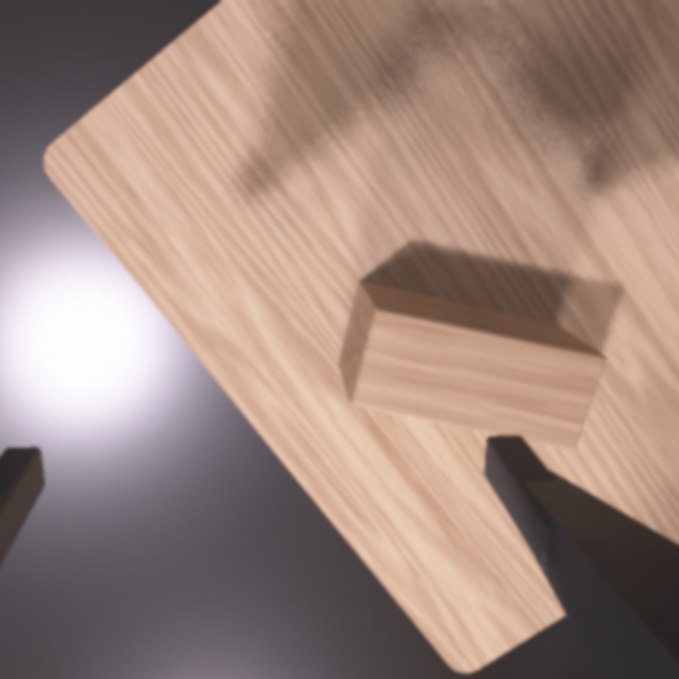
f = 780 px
Operator question: is the block located at column 468, row 366 to the gripper's left in this view? (Y/N)
Answer:
N
For this frame, decide whether the end effector is aligned with the point at column 163, row 63 to within 4 centimeters. (Y/N)
Answer:
N
Going 15 centimeters along the direction the fingers point: short of the block located at column 468, row 366 still? (Y/N)
Answer:
N
